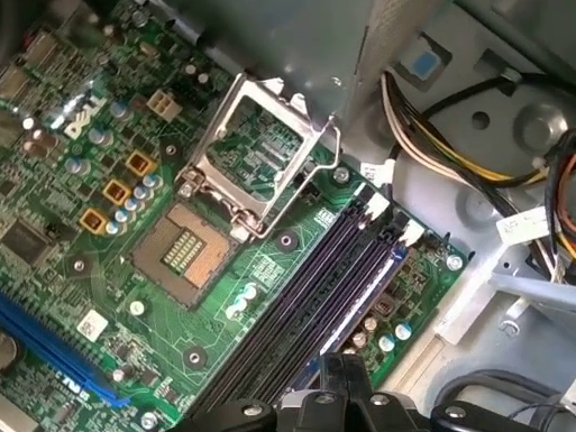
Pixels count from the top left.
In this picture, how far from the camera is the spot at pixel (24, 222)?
About 23.3 cm.
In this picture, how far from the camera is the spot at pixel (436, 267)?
About 22.1 cm.
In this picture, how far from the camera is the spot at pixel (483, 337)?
About 23.1 cm.
